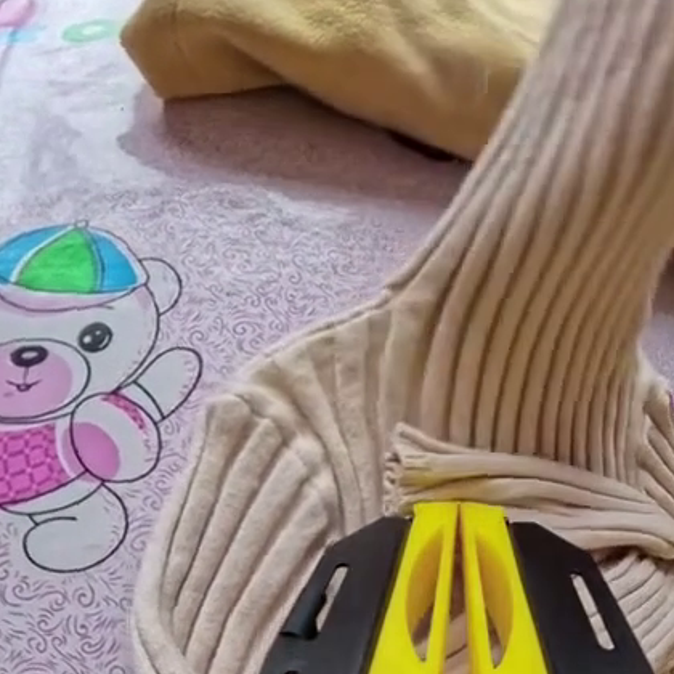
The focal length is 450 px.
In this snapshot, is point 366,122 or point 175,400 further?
point 366,122

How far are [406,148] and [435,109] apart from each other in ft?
0.14

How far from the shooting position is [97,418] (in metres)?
0.16

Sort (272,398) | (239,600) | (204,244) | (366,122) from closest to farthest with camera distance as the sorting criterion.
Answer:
(239,600), (272,398), (204,244), (366,122)

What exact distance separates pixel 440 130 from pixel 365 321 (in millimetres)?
165

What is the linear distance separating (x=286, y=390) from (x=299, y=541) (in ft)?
0.18

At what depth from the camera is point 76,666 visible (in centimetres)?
11.5

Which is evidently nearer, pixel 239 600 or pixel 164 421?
pixel 239 600

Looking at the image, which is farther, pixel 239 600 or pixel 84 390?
pixel 84 390

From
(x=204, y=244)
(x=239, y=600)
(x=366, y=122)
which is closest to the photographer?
(x=239, y=600)

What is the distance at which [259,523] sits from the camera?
143 mm

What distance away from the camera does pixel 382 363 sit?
17.9cm

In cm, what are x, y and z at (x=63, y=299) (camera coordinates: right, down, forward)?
(-11.5, -2.4, 18.3)

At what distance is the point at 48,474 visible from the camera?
147 millimetres

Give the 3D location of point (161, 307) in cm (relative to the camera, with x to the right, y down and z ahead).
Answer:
(-7.4, -1.6, 19.5)

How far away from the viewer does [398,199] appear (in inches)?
10.94

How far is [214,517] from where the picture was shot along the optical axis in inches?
5.51

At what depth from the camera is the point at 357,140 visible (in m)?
0.29

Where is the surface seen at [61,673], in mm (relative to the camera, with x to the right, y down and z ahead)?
(-103, 98, 112)

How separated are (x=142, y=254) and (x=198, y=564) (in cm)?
13.8

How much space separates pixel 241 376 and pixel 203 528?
0.06m

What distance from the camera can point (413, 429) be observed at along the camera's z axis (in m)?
0.17

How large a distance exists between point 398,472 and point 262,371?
0.06m
